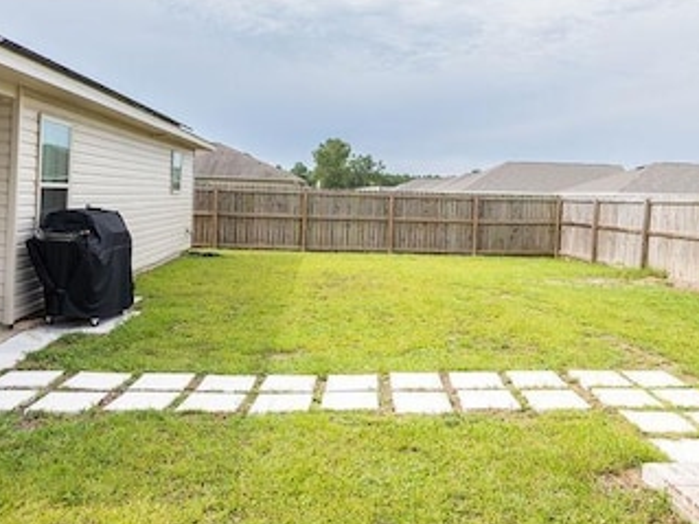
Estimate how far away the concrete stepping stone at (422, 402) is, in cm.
439.3
